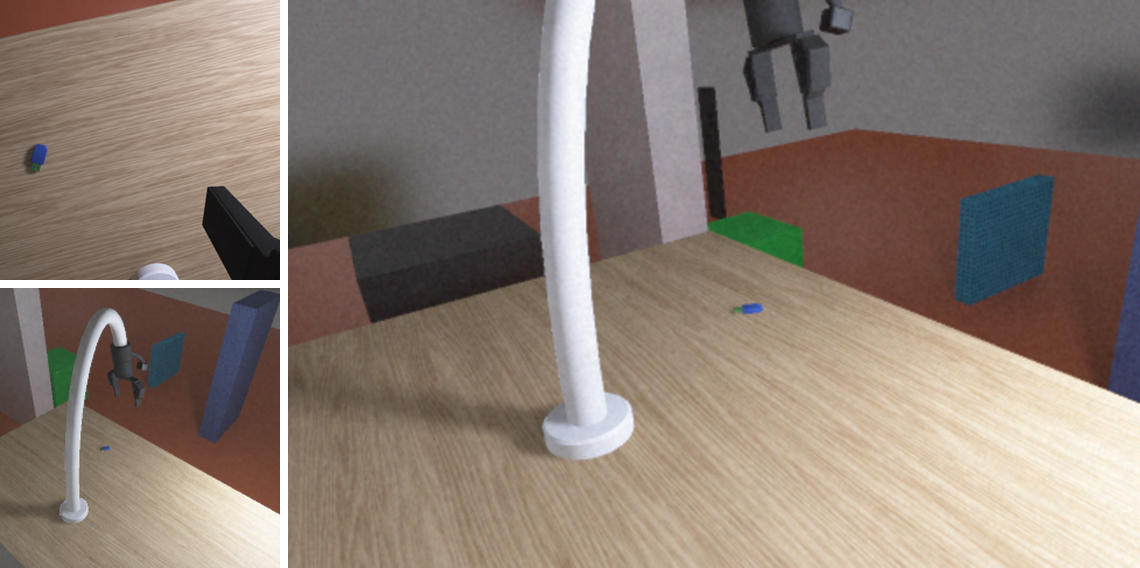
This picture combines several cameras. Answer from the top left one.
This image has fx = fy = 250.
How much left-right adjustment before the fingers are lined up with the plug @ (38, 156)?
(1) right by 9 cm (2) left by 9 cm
2
